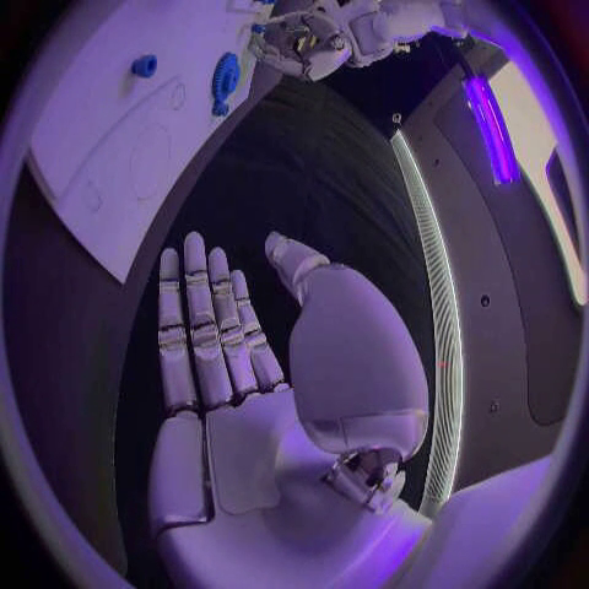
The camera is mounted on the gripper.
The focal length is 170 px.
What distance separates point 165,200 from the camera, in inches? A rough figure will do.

6 in

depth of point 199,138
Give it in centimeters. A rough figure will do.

18 cm

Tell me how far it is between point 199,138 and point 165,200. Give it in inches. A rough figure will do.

4 in

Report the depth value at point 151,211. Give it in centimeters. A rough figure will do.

14 cm

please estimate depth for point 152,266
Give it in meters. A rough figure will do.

0.18 m

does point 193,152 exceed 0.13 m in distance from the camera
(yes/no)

Yes

